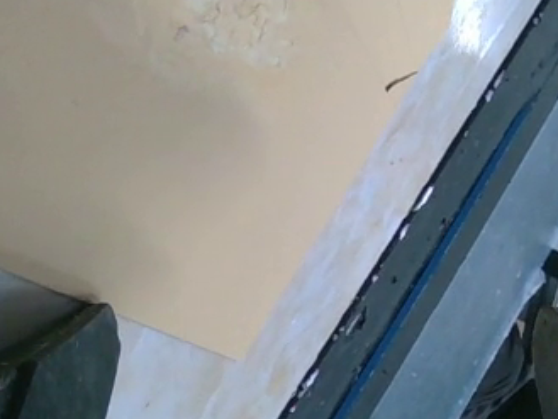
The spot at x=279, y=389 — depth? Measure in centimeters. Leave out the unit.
27.2
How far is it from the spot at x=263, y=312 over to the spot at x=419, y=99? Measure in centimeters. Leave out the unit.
9.5
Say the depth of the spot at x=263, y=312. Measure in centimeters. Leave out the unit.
22.6
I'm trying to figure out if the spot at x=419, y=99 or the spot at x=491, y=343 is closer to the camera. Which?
spot at x=419, y=99
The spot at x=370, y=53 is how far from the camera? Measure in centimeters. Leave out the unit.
20.7
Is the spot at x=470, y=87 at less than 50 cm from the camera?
yes
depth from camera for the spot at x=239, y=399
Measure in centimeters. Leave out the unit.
24.3
